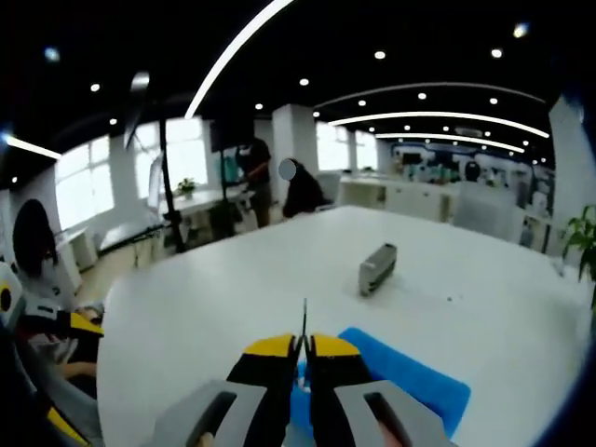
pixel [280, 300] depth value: 35.0 centimeters
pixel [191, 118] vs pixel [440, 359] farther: pixel [191, 118]
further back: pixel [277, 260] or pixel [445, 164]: pixel [445, 164]
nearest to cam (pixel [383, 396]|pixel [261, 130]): pixel [383, 396]
